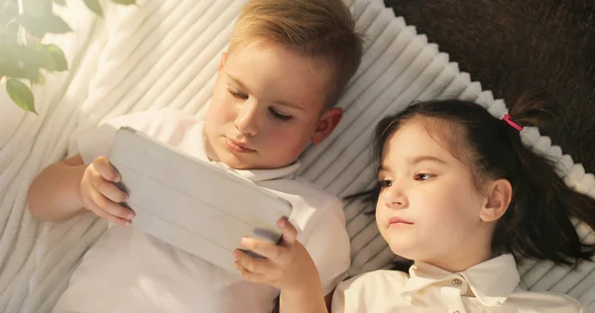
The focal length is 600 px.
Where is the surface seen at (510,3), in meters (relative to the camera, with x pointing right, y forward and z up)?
(0.46, 1.30, 0.33)

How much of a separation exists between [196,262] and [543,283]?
2.22 feet

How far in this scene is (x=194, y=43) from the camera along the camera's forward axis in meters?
1.21

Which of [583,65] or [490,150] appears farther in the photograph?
[583,65]

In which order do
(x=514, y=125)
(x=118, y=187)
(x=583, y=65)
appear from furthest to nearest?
(x=583, y=65), (x=514, y=125), (x=118, y=187)

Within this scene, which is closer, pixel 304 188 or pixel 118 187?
pixel 118 187

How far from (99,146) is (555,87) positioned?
0.93 m

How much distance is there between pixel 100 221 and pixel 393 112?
62 centimetres

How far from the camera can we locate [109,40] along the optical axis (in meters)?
1.19

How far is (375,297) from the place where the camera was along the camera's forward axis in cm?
106

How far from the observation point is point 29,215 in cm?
108

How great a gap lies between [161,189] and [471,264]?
56 centimetres

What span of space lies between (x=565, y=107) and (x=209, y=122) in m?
0.75

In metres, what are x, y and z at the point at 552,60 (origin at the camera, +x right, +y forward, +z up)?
(0.54, 1.27, 0.20)

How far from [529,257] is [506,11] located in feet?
1.73

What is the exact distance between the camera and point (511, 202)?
1.09 metres

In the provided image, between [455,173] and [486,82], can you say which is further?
[486,82]

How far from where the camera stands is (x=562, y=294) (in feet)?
3.56

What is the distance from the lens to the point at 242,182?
82 cm

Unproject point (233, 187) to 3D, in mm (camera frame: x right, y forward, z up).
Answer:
(-88, 826, -43)

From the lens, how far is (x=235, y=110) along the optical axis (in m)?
1.02

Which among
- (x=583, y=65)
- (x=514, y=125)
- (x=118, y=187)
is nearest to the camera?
(x=118, y=187)

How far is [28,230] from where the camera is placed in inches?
42.8
